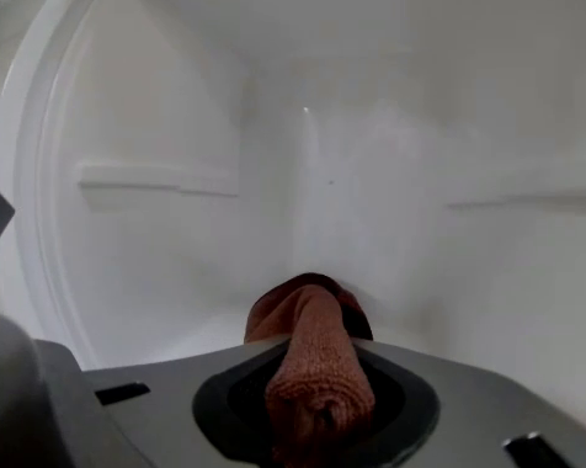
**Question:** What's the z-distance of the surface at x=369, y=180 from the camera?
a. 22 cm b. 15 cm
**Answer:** b

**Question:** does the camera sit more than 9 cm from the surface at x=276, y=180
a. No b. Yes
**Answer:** b

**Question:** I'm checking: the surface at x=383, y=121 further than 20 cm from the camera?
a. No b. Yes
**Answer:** a

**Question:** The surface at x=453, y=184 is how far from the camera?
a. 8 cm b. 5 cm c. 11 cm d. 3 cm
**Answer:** c

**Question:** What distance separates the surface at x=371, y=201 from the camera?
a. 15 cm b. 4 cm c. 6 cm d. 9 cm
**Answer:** a

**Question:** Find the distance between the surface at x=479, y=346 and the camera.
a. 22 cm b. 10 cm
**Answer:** b

